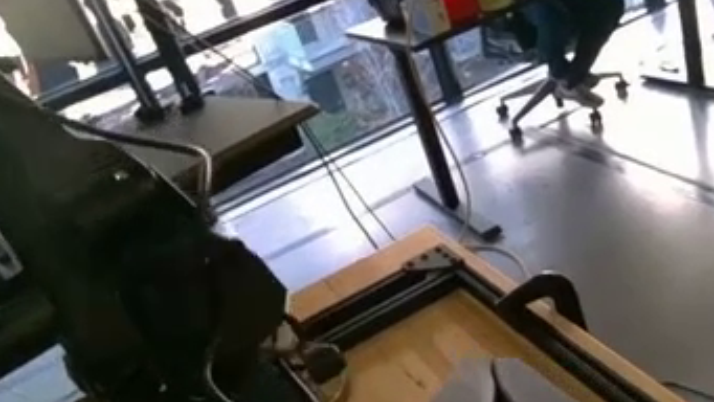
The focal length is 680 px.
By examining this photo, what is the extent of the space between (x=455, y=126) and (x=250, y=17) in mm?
1192

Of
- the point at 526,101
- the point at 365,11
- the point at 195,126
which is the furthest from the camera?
the point at 365,11

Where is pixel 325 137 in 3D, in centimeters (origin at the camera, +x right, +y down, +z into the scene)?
(-15.9, -34.2, 380.2)

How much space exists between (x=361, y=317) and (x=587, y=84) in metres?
2.74

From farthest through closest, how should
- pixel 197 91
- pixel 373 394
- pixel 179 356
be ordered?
pixel 197 91 > pixel 373 394 > pixel 179 356

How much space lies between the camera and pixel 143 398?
689 mm

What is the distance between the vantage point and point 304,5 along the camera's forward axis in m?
3.59

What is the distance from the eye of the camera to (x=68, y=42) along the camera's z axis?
3.871 ft

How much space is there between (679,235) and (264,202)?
216.2 centimetres

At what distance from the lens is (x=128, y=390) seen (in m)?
0.68

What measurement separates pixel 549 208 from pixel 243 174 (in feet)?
5.74

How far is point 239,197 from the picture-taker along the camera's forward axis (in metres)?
3.82

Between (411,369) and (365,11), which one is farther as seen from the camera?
(365,11)

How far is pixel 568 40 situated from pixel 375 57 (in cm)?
110.6

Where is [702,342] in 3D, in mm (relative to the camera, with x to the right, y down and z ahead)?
(916, 372, 1681)

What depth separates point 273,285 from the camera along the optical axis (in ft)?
1.39

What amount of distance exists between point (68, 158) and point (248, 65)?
10.549 ft

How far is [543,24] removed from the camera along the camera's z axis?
9.763 feet

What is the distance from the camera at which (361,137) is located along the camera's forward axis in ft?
12.62

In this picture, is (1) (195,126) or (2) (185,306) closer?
(2) (185,306)

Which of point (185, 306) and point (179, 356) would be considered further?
point (179, 356)

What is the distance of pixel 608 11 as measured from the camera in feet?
9.79

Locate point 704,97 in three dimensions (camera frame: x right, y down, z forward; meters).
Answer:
(1.591, -0.480, 2.993)
